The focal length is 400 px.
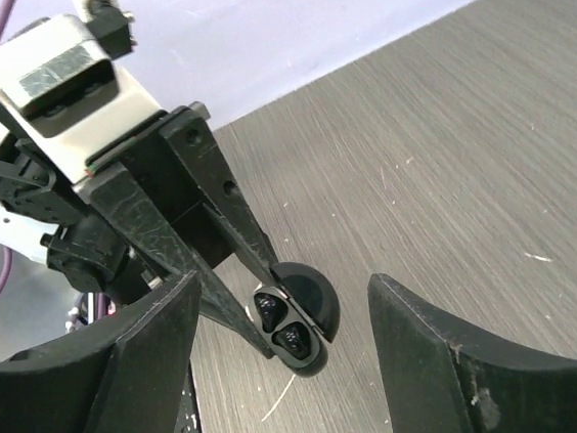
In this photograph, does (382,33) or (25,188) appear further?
(382,33)

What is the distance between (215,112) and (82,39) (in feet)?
1.85

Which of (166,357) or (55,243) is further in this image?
(55,243)

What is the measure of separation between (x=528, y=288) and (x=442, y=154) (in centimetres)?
19.2

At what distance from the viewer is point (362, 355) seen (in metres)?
0.38

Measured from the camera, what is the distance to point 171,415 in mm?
115

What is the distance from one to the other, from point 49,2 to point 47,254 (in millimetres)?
356

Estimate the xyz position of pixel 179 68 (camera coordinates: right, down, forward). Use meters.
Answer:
(-0.172, -0.234, 0.642)

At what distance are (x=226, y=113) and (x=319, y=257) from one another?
36.4 cm

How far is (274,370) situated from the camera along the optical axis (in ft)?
1.32

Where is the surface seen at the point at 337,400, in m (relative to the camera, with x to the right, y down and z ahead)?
(0.045, 0.172, 0.367)

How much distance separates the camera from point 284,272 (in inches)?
7.42

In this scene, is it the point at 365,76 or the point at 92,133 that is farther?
the point at 365,76

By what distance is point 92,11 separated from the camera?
17.7 cm

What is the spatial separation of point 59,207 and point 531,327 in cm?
40.5

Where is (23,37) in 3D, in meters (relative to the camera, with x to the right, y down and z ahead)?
(-0.101, -0.068, 0.155)

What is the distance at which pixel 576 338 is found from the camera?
13.18 inches

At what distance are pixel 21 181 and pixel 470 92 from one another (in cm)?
51.9

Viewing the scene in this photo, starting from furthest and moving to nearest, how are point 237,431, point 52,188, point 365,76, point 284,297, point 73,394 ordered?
point 365,76 → point 237,431 → point 52,188 → point 284,297 → point 73,394

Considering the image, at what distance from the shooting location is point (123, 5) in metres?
0.56

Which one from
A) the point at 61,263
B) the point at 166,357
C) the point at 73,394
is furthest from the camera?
the point at 61,263

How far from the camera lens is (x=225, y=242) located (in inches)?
9.91

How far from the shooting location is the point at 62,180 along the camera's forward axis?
0.950 feet
